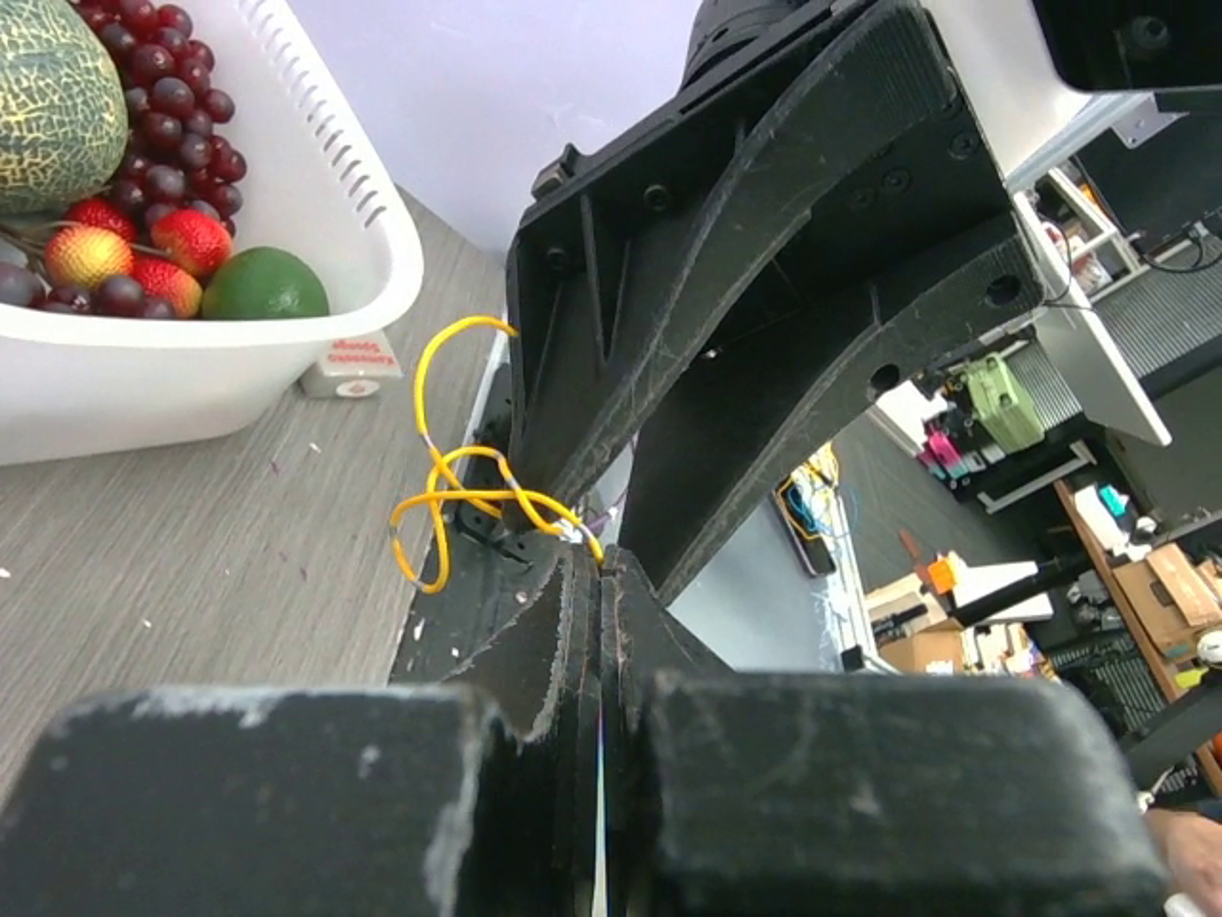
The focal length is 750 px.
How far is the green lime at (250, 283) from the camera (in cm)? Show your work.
True span ≈ 5.9 cm
Endpoints: (207, 286), (320, 280)
Apparent span = √((320 − 207)² + (286 − 280)²) = 113 px
Depth = focal length × true span / apparent span = 750 × 5.9 / 113 = 39.2 cm
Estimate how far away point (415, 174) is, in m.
0.766
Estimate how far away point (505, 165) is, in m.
0.760
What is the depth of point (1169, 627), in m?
2.464
